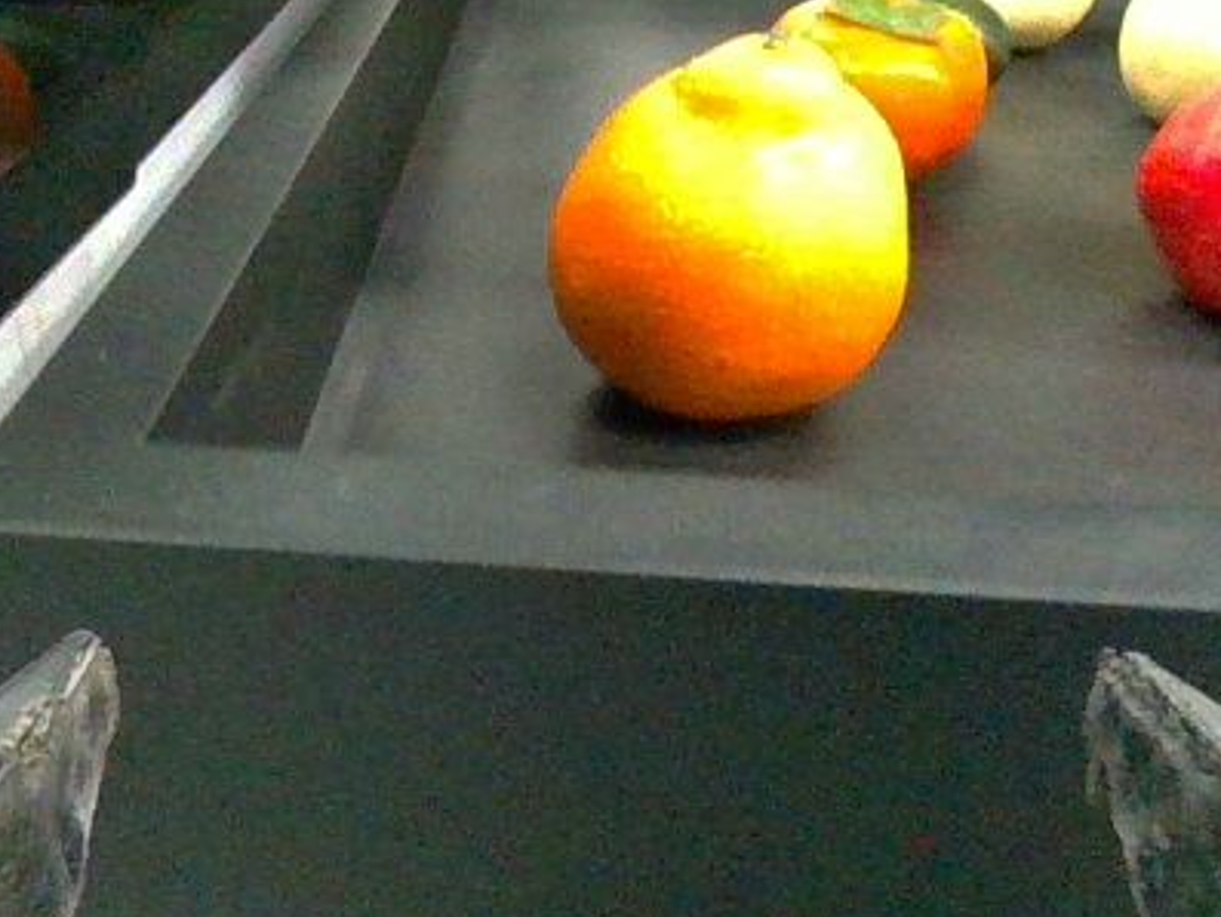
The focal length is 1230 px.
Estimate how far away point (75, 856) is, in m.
0.093
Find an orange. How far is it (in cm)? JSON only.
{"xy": [733, 232], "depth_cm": 27.1}
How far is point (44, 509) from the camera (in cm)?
17.6
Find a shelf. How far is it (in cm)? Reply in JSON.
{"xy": [739, 693], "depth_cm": 17.8}
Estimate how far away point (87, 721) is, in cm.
9.6
